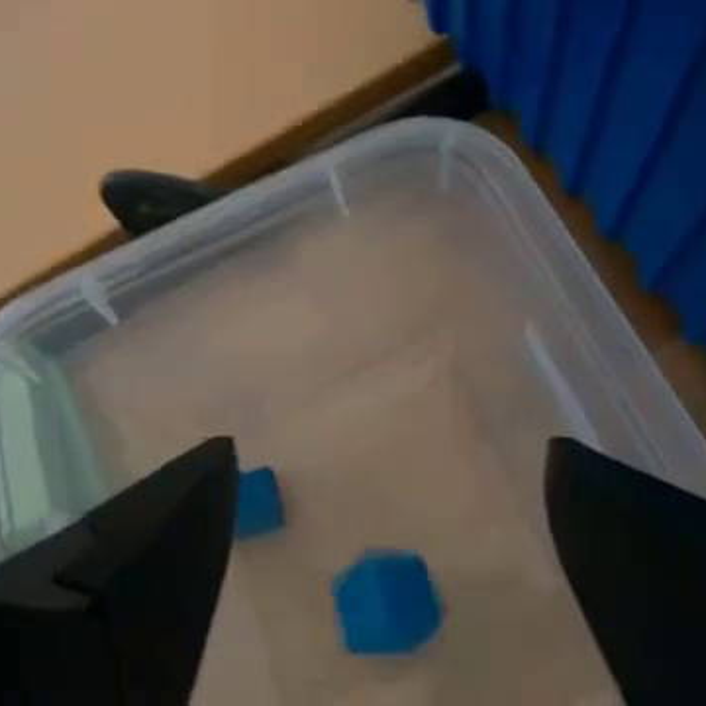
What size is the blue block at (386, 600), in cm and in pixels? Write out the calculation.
True size ≈ 4.4 cm
Endpoints: (374, 549), (399, 654)
Size in the image = sqrt((399 - 374)^2 + (654 - 549)^2) = 108 px
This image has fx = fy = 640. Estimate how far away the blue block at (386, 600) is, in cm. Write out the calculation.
Depth = focal length * true size / size in the image = 640 * 4.4 / 108 = 26.1 cm
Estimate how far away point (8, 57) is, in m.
0.482
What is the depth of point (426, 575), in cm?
28.4
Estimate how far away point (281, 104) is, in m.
0.409
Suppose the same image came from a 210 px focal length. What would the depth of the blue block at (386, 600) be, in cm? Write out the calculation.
Depth = focal length * true size / size in the image = 210 * 4.4 / 108 = 8.6 cm
